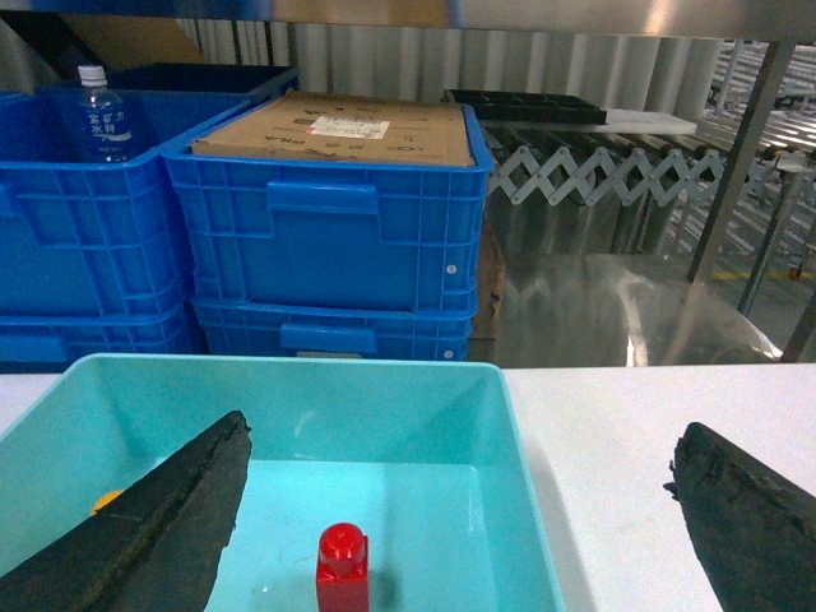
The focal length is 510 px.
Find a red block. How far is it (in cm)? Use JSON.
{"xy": [343, 570], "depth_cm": 29.3}
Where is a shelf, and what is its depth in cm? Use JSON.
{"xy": [740, 152], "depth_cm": 116.1}
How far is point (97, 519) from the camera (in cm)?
7.1
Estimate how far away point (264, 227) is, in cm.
51.0
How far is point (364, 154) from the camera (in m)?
0.554
